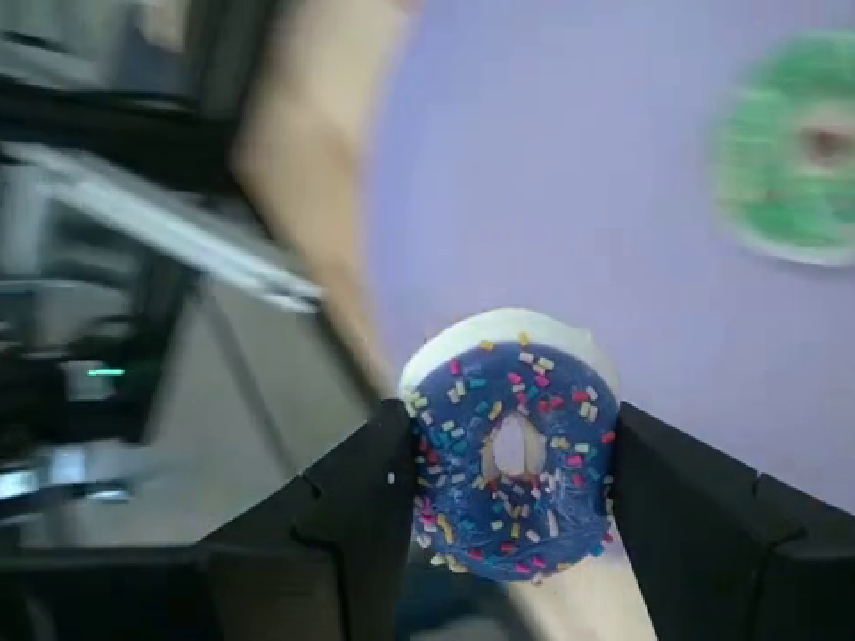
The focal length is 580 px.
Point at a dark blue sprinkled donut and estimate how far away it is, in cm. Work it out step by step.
Pixel: (510, 527)
Opposite edges: (506, 342), (525, 579)
Size in the image = sqrt((525 - 506)**2 + (579 - 342)**2) = 238 px
True size ~ 4.2 cm
Depth = focal length * true size / size in the image = 580 * 4.2 / 238 = 10.2 cm
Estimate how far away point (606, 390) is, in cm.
9.7
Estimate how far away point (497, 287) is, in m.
0.197
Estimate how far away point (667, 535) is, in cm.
8.0
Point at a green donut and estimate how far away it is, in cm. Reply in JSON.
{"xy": [850, 123], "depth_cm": 11.9}
